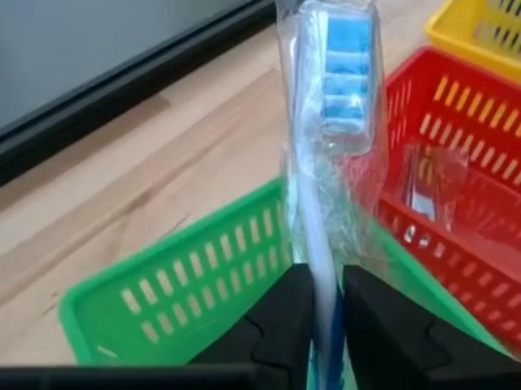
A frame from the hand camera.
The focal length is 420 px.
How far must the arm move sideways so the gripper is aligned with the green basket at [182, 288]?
Left: 5.4 cm.
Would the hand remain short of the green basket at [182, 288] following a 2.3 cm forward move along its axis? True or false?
True.
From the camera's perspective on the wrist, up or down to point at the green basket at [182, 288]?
Down.
